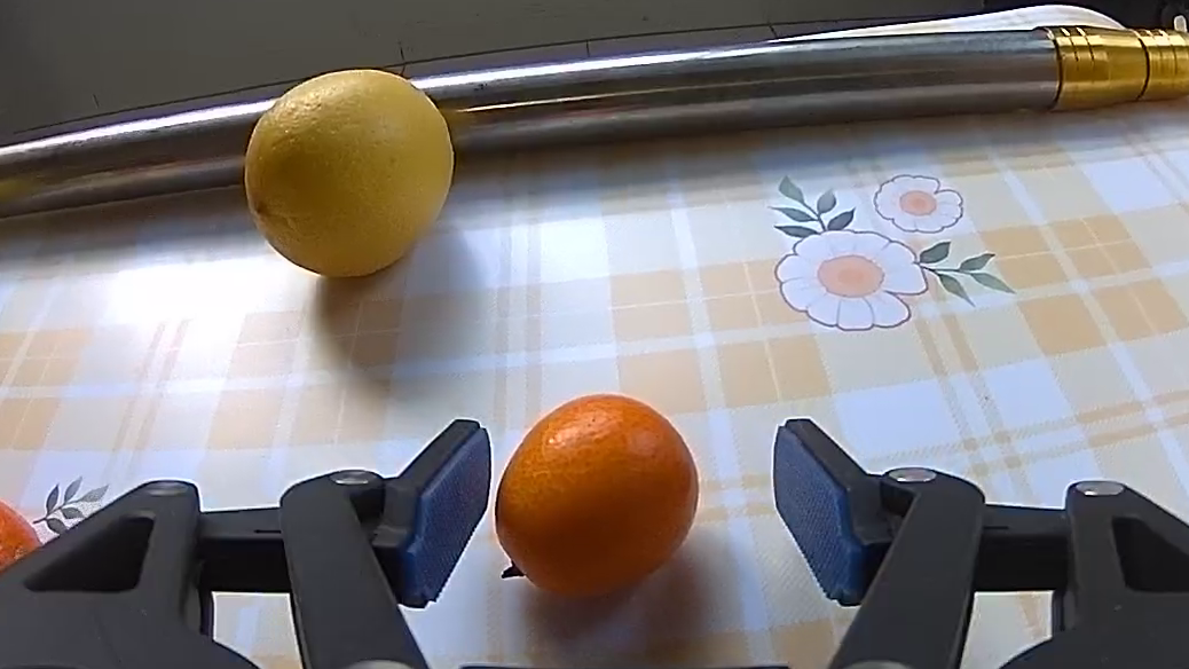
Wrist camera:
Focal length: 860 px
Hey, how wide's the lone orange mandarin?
About 3.4cm.
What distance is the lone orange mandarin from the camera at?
About 14.0cm.
